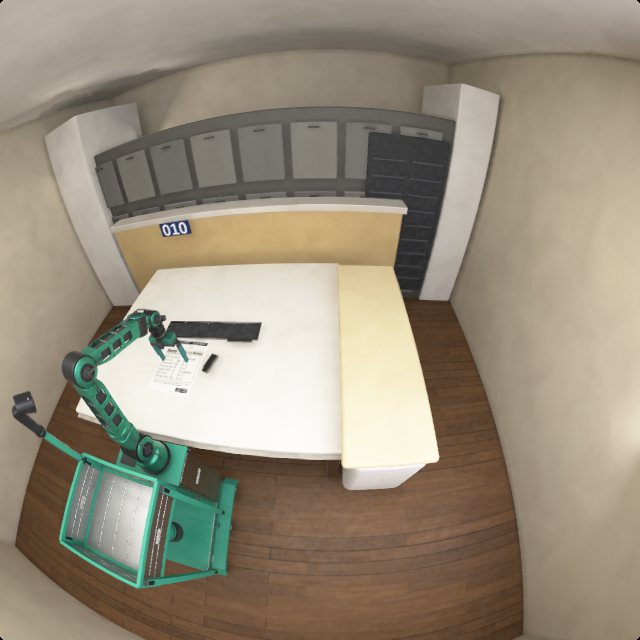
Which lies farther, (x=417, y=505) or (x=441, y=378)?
(x=441, y=378)

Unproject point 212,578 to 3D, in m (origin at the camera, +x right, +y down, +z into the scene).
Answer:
(-0.702, 1.689, 1.096)

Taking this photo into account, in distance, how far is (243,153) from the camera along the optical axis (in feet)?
6.14

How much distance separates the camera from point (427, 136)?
1.71 meters

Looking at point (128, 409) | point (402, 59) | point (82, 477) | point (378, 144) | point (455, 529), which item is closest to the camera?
point (82, 477)

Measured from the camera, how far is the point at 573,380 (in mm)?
1061

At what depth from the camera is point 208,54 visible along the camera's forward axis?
161.5 centimetres

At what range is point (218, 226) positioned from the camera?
2.08m

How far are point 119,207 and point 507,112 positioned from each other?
3732mm

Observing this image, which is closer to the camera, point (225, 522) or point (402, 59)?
point (225, 522)

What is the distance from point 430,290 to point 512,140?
181.1 cm

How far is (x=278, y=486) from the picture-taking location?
1621mm

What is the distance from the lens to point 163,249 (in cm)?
222.0

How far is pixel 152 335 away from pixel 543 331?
7.326 ft

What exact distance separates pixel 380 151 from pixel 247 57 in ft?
7.00

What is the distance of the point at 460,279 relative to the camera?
104.59 inches

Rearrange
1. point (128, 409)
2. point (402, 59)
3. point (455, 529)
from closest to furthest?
point (128, 409) < point (455, 529) < point (402, 59)

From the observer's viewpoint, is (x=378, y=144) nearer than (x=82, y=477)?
No

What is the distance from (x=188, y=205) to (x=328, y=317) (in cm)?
172.6

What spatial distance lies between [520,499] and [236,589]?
2.06 metres

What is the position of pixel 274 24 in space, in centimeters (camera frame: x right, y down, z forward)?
(-33.4, -217.1, 111.5)

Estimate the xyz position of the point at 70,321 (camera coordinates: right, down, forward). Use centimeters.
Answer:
(-289.4, 1.7, 221.0)

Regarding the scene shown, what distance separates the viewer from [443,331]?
2.62 m
